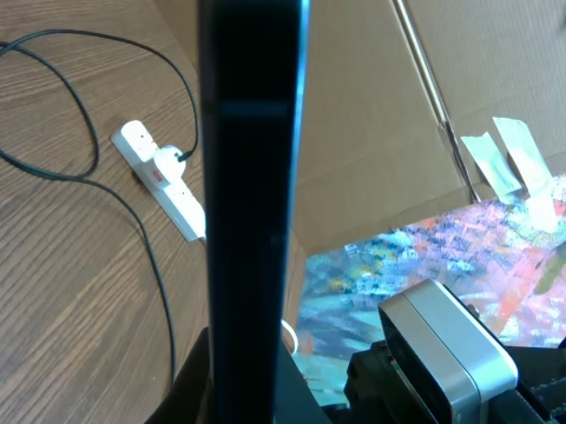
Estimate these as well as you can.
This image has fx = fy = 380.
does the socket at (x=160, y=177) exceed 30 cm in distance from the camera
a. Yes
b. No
a.
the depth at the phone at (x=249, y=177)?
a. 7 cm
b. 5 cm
b.
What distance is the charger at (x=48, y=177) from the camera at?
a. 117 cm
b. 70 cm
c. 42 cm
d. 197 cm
c.
